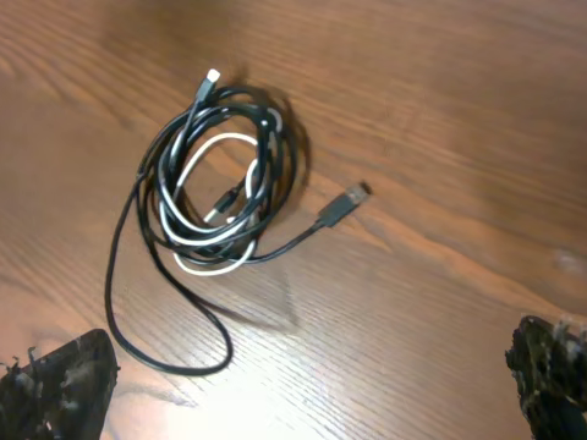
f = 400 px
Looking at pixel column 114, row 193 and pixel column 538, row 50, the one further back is pixel column 114, row 193.
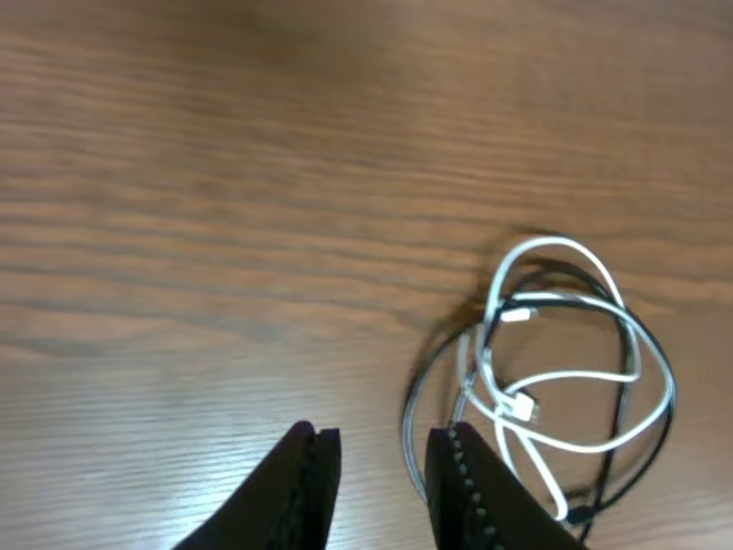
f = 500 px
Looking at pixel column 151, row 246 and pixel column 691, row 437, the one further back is pixel column 691, row 437.
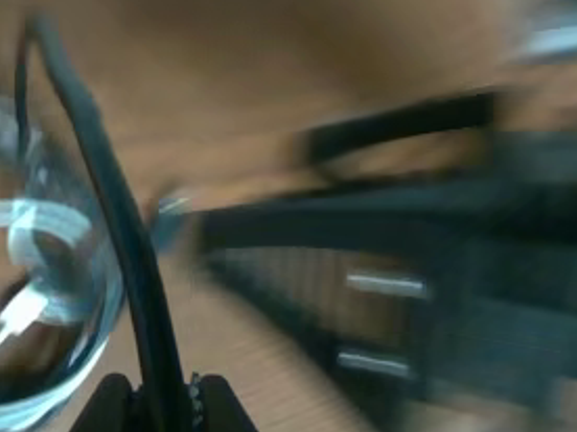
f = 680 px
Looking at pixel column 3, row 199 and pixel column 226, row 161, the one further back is pixel column 226, row 161.
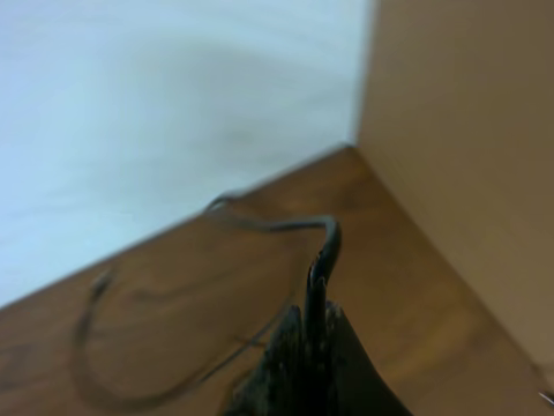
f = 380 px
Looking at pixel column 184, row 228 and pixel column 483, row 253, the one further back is pixel column 184, row 228.
